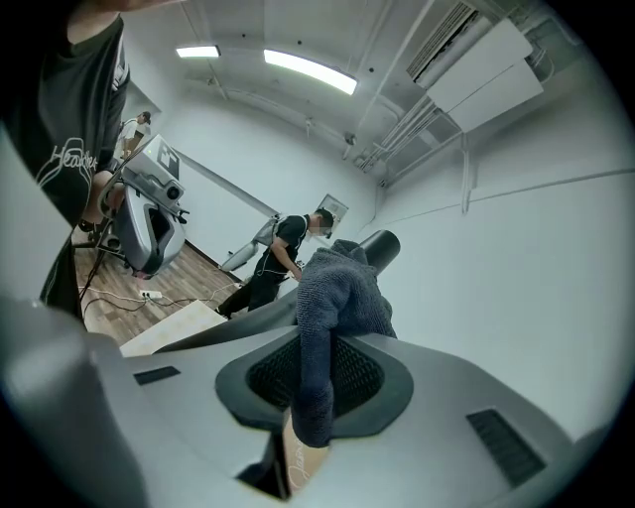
From the lens, the cloth at (x=337, y=289) is about 0.10 metres away.
The range from the camera to point (x=335, y=369) is 0.09 metres.
The extra depth of point (x=221, y=262) over point (x=388, y=158) is 0.56 metres.
Point (x=398, y=148) lies at roughly 1.77 metres from the camera.
In the real scene, point (x=346, y=204) and point (x=388, y=158) are separated by 1.08 metres, point to point.
Relative to the camera, point (x=346, y=204) sits at a depth of 2.67 metres.
